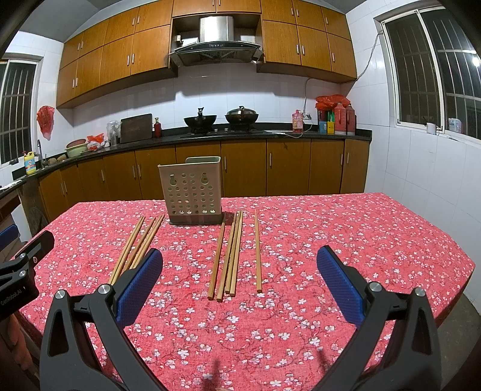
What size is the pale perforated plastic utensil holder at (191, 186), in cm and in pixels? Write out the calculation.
True span ≈ 15.6 cm
Opposite edges: (189, 157), (191, 224)
Span in pixels = √((191 - 189)² + (224 - 157)²) = 67 px
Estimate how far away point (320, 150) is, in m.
1.542
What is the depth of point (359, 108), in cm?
161.5
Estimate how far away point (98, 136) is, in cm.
169.7
